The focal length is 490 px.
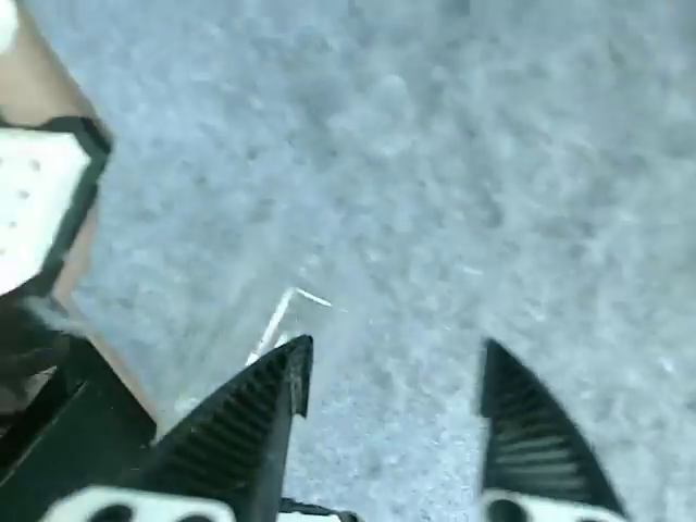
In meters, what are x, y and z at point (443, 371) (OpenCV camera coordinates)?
(0.030, 0.040, 0.177)

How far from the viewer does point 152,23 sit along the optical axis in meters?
0.14

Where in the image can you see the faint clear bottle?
(256, 337)

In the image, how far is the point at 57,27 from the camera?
13.6cm

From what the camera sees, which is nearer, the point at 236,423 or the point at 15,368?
the point at 236,423

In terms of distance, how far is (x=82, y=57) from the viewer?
13.9 cm

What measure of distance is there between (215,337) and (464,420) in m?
0.10

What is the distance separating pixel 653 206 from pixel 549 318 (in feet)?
0.16

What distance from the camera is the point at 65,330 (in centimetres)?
17.4

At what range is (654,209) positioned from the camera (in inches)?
6.02

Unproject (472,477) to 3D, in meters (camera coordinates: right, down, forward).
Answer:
(0.044, 0.086, 0.196)

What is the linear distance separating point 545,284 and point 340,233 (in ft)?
0.23

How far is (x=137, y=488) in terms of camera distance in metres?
0.08

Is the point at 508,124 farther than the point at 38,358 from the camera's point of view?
No

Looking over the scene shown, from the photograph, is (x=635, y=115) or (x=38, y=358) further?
(x=38, y=358)

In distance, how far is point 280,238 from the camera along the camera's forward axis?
0.523 ft

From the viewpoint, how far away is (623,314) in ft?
0.55

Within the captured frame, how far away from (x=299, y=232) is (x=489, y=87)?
0.236 feet
